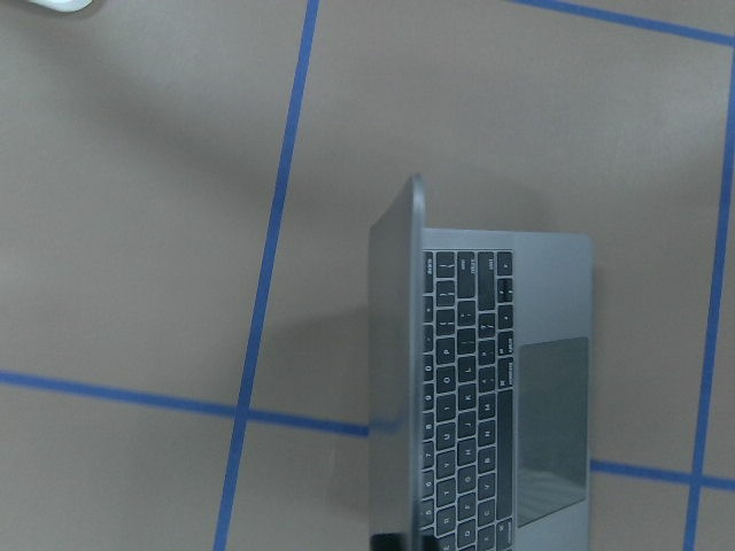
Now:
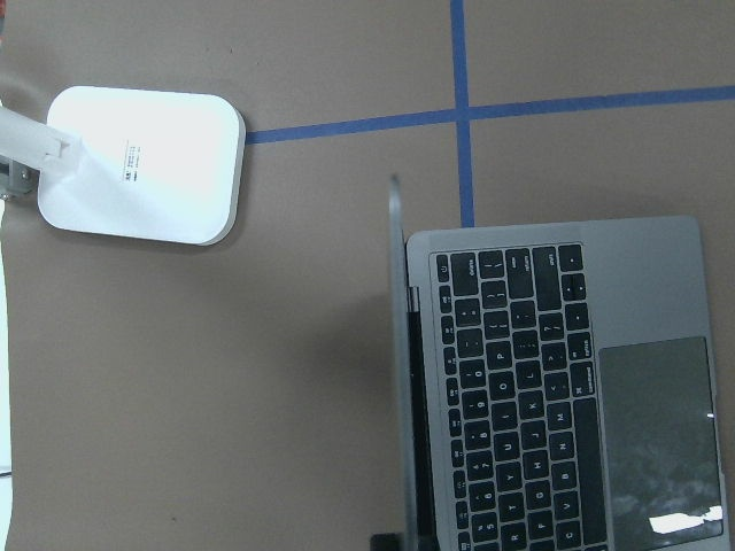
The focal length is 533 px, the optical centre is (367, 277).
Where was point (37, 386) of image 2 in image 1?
out of view
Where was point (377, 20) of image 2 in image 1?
out of view
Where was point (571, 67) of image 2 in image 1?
out of view
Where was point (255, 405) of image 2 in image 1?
[76, 162]
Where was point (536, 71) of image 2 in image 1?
out of view
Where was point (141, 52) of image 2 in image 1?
out of view
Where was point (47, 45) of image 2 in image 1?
out of view
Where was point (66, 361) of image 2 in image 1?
out of view
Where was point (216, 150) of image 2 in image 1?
out of view
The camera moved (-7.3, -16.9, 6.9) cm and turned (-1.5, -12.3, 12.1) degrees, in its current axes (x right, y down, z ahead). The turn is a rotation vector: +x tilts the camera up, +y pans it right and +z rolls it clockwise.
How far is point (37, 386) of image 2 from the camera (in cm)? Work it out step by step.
Match in image 1: out of view, so can't triangulate
Depth by eye ≈ 45.7 cm
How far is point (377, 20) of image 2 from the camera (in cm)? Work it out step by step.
Match in image 1: out of view, so can't triangulate
Depth by eye ≈ 42.0 cm
